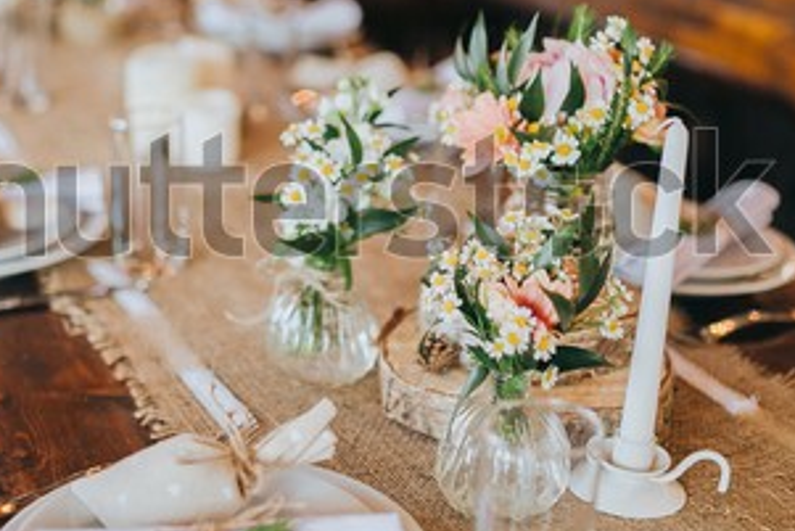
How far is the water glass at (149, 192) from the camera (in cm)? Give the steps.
Edge pixels: (130, 115), (137, 286)
True size ≈ 22.9 cm
Size in pixels = √((137 - 130)² + (286 - 115)²) = 171 px
Focal length ≈ 1410 px
Distance from the camera = focal length × true size / size in pixels = 1410 × 22.9 / 171 = 188.8 cm
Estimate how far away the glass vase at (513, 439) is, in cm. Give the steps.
Edge pixels: (436, 447), (574, 447)
True size ≈ 12.0 cm
Size in pixels = 574 - 436 = 138 px
Distance from the camera = focal length × true size / size in pixels = 1410 × 12.0 / 138 = 122.6 cm
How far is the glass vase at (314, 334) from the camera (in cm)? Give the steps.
Edge pixels: (320, 271), (320, 386)
True size ≈ 12.5 cm
Size in pixels = 386 - 271 = 115 px
Distance from the camera = focal length × true size / size in pixels = 1410 × 12.5 / 115 = 153.3 cm
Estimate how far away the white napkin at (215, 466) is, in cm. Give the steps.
Edge pixels: (75, 497), (335, 434)
True size ≈ 23.0 cm
Size in pixels = √((335 - 75)² + (497 - 434)²) = 268 px
Distance from the camera = focal length × true size / size in pixels = 1410 × 23.0 / 268 = 121.0 cm
